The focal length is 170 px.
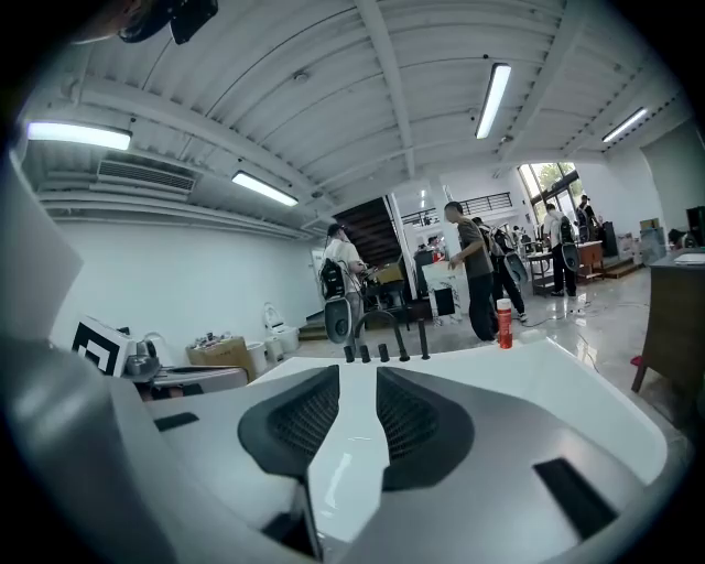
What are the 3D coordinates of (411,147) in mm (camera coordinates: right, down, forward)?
(878, -2069, 2055)

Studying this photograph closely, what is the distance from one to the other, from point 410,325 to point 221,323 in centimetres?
353.4

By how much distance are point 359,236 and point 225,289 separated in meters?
3.663

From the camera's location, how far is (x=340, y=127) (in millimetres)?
1733

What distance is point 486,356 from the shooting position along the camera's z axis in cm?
61.5

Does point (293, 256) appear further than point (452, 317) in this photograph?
Yes

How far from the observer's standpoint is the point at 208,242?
253.5cm

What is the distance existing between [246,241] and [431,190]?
13.441 ft

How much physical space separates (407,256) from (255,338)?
3.665 meters

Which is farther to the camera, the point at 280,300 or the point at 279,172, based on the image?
the point at 280,300

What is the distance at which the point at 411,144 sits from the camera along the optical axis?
202.7cm

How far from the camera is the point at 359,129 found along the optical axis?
1.823 meters

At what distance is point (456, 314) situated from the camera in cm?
253.5

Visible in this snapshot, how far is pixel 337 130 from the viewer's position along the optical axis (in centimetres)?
178.1

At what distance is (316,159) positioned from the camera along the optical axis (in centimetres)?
226.7

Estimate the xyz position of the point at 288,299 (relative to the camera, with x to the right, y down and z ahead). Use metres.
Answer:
(-1.705, 0.437, 4.126)

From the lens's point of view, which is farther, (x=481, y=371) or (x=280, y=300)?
(x=280, y=300)
